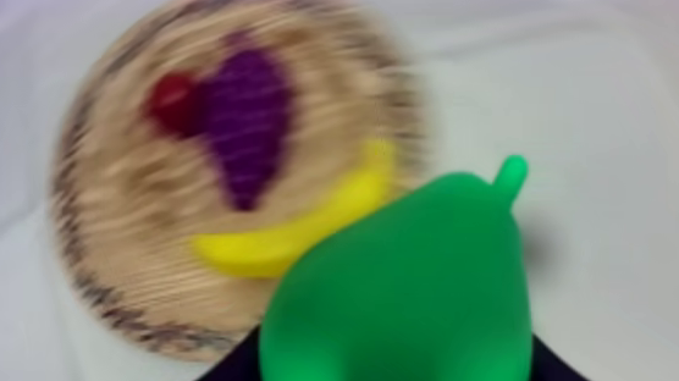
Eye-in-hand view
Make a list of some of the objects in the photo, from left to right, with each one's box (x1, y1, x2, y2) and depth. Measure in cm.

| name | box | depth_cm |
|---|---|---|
| red toy cherry | [145, 72, 203, 138] | 29.1 |
| yellow toy banana | [193, 139, 394, 277] | 28.2 |
| purple toy grape bunch | [204, 32, 292, 211] | 28.7 |

